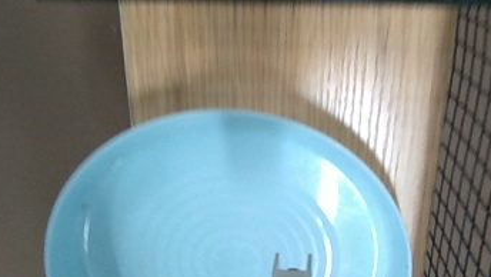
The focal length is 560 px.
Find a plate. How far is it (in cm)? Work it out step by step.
Location: (170, 223)
Opposite edges: (46, 266), (398, 214)
Span in the image = sqrt((398 - 46)^2 + (266 - 214)^2) = 356 px
Physical span: about 17.7 cm
Depth = focal length * physical span / span in the image = 560 * 17.7 / 356 = 27.8 cm
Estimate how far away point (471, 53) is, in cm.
25.8
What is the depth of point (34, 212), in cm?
45.6
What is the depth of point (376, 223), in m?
0.286
